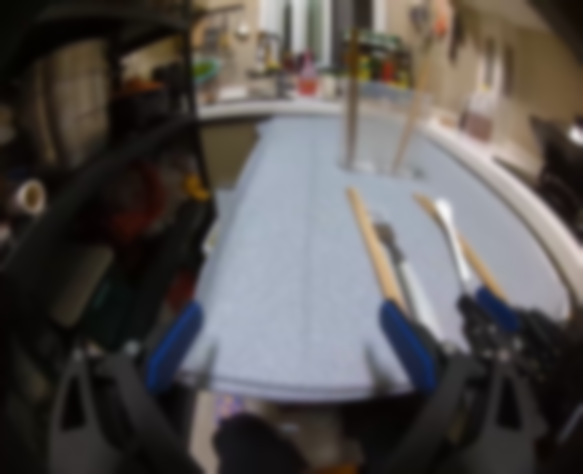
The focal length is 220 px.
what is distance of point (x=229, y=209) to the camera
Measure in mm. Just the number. 279
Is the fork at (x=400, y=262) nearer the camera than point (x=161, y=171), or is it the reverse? fork at (x=400, y=262)
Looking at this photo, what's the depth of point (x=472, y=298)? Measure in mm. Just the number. 136
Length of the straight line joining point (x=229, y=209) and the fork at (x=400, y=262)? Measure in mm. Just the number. 210
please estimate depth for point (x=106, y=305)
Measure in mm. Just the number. 371
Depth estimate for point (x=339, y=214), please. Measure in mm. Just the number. 253
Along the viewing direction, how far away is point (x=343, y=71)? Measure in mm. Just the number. 948
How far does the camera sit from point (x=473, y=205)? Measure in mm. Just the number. 286
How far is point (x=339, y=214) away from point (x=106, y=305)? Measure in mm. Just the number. 535
